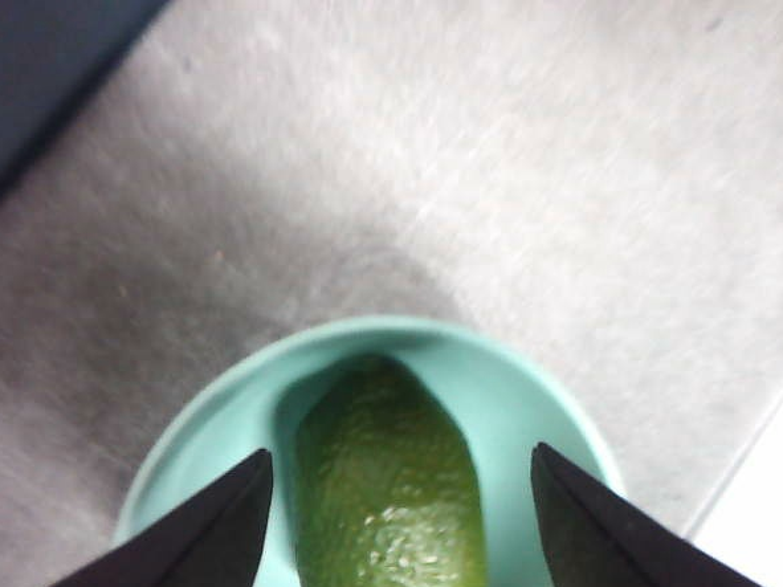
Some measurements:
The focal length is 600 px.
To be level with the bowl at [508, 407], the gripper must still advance 40 millimeters.
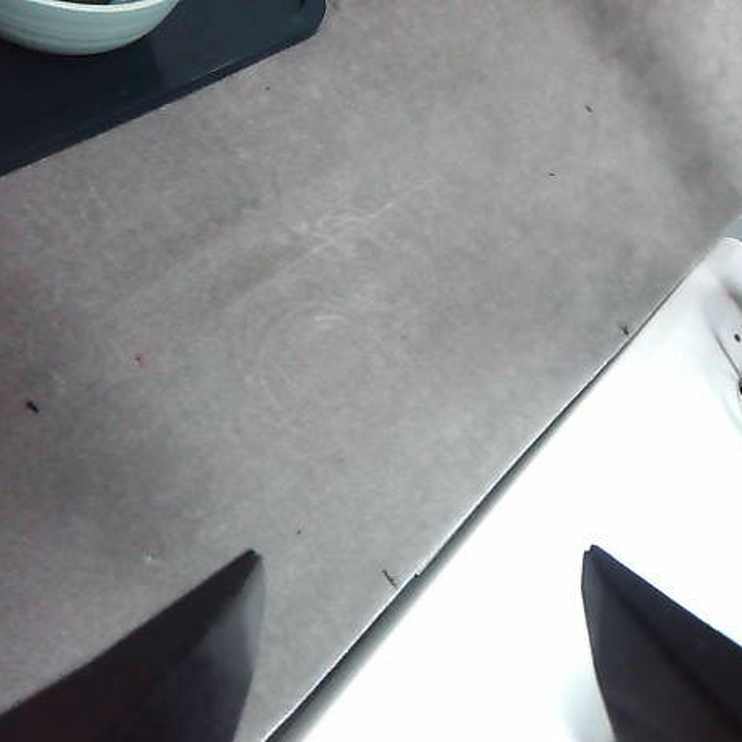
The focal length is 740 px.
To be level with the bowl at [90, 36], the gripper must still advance 235 millimeters.
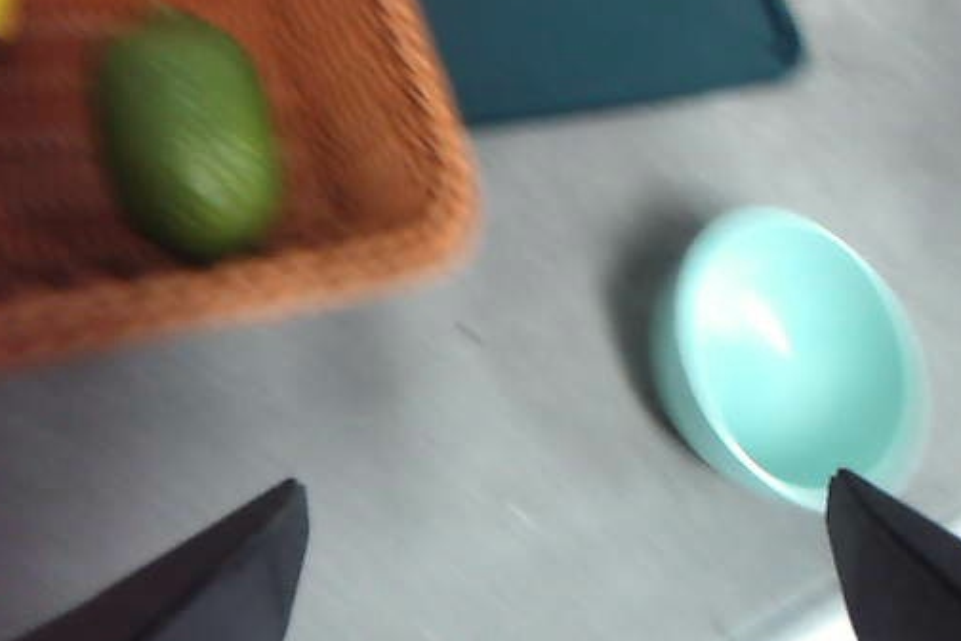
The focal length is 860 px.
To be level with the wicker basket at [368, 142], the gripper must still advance 210 millimeters.
